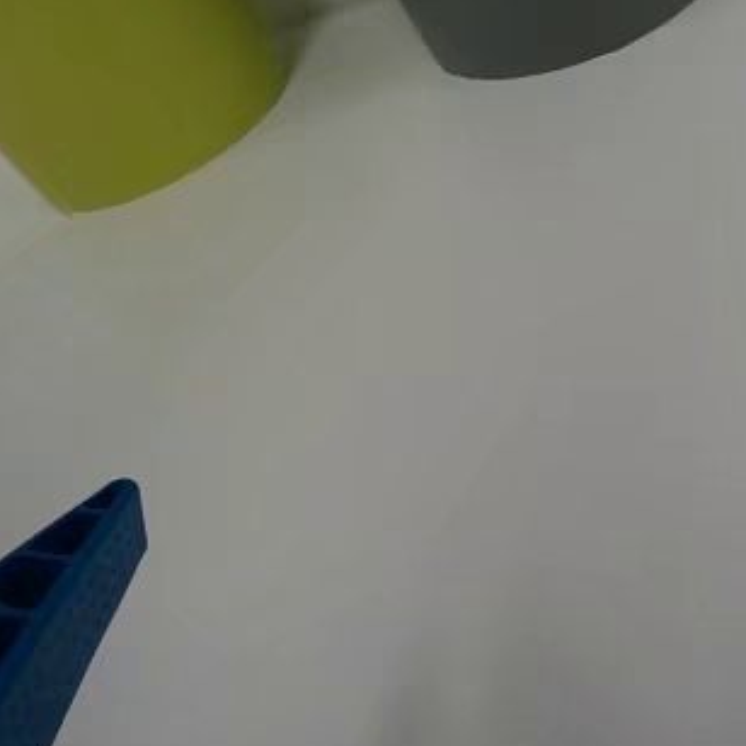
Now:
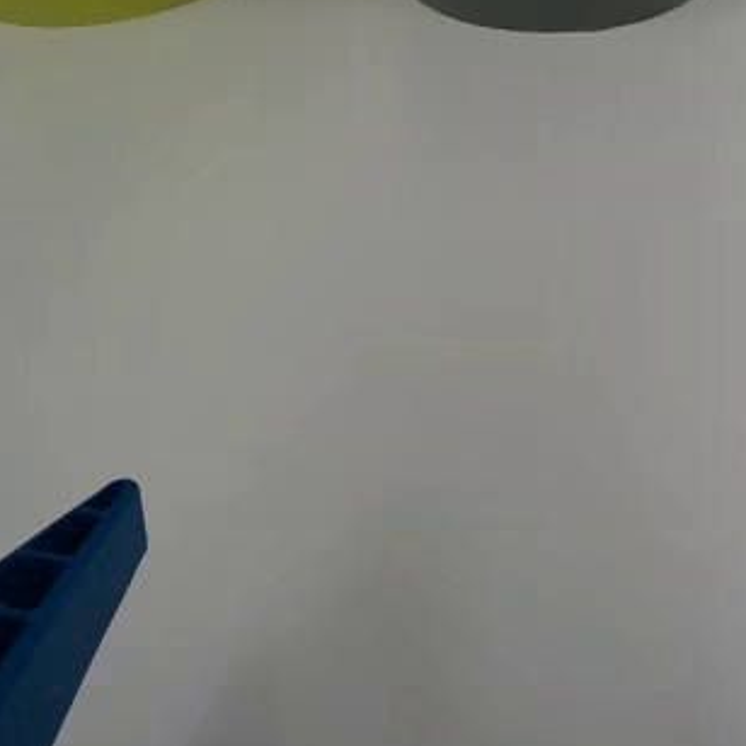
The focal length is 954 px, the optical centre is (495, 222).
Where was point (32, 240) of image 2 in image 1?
[136, 415]
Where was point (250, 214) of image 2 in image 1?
[324, 333]
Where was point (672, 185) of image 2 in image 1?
[724, 186]
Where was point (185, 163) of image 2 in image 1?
[258, 299]
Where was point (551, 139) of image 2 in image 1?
[595, 173]
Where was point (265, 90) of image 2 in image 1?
[318, 205]
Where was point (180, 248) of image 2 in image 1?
[266, 386]
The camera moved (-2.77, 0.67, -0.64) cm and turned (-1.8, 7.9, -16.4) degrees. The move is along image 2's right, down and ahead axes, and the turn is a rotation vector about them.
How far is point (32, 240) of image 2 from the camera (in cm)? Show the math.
In image 1: (136, 415)
Lens distortion: small
Without the rotation = (136, 415) rotated by (1.8, -7.9, 16.4) degrees = (-59, 261)
Shift in x = -59 - 32 = -91 px
Pixels from centre = -59 - 495 = -554 px
Depth = (focal length * move right - pixels from centre * move ahead) / shift = (954 * (-2.77) - (-554) * (-0.64)) / (-91) = (-2642.58 - 354.56) / (-91) = -2997.14 / (-91) = 32.9 cm
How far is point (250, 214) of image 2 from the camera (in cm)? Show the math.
In image 1: (324, 333)
Lens distortion: small
Without the rotation = (324, 333) rotated by (1.8, -7.9, 16.4) degrees = (165, 233)
Shift in x = 165 - 250 = -85 px
Pixels from centre = 165 - 495 = -330 px
Depth = (focal length * move right - pixels from centre * move ahead) / shift = (954 * (-2.77) - (-330) * (-0.64)) / (-85) = (-2642.58 - 211.2) / (-85) = -2853.78 / (-85) = 33.6 cm
